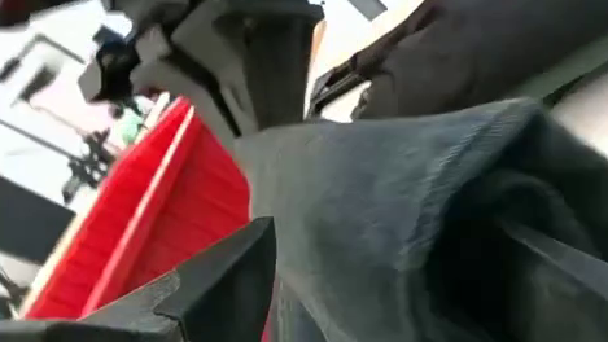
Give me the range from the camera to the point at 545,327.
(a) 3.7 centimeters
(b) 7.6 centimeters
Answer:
b
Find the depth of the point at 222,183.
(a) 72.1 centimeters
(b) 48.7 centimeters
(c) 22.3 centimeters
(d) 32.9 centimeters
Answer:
b
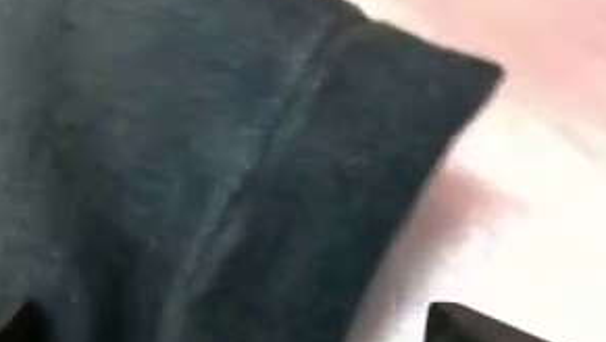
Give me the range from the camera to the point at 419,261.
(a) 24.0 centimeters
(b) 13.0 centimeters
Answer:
b
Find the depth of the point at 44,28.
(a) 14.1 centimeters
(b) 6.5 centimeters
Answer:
a
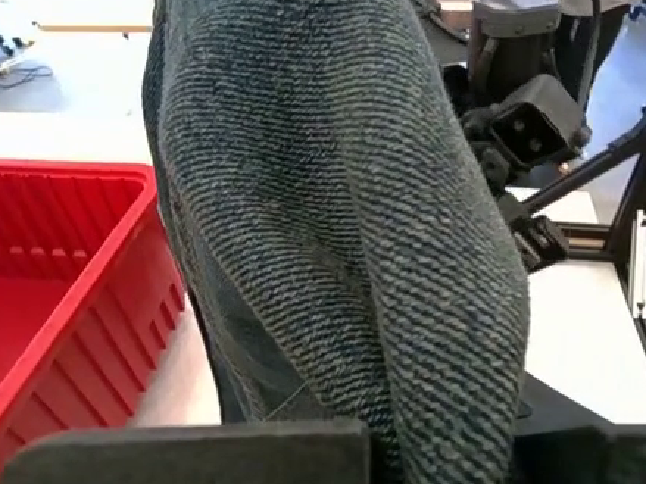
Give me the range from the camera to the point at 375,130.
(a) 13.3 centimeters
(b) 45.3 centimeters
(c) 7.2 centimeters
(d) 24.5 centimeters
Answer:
c
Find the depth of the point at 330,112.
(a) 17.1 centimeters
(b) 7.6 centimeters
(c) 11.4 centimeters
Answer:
b
